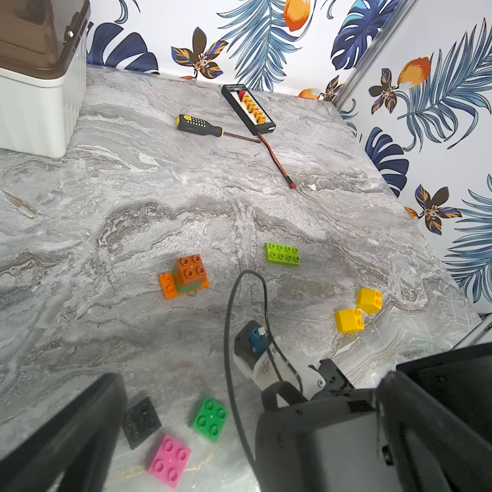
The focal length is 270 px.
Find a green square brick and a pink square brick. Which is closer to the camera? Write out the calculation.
Green square brick: at (212, 415), depth ≈ 30.9 cm
Pink square brick: at (168, 465), depth ≈ 27.4 cm
Compare the depths: 27.4 < 30.9
Closer to the camera: pink square brick
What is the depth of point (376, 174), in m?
0.786
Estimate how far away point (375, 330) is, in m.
0.493
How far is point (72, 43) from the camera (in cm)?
33.1
